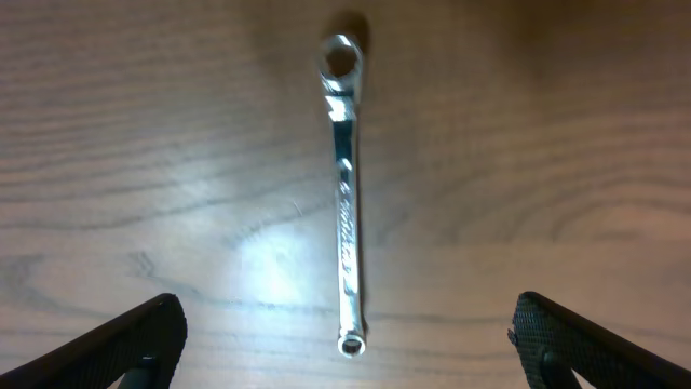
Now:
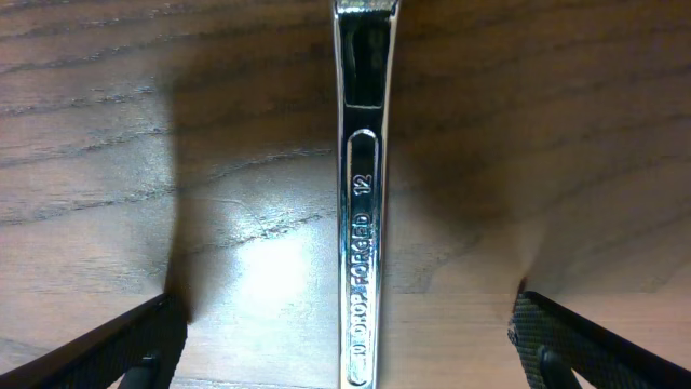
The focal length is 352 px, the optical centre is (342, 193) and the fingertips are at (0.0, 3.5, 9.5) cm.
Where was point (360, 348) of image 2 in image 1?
[349, 290]
